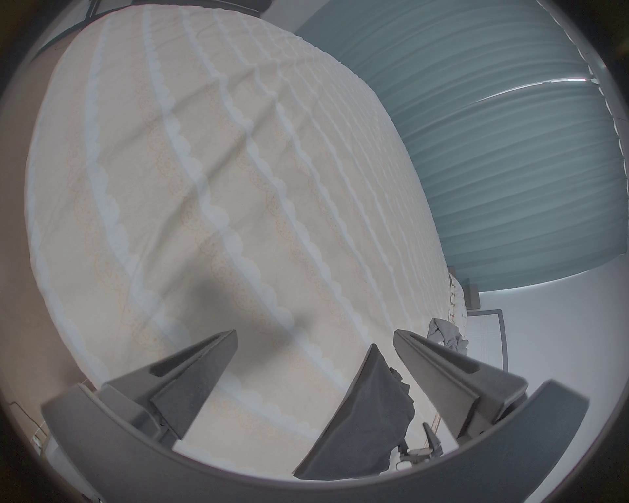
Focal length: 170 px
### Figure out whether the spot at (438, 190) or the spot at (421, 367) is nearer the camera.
spot at (421, 367)

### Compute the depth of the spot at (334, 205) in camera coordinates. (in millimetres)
247

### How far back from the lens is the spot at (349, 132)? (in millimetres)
347

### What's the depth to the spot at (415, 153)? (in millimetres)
1168

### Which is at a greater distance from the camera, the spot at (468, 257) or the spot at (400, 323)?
spot at (468, 257)

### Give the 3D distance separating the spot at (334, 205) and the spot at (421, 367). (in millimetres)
223

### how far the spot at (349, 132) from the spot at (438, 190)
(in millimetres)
1321

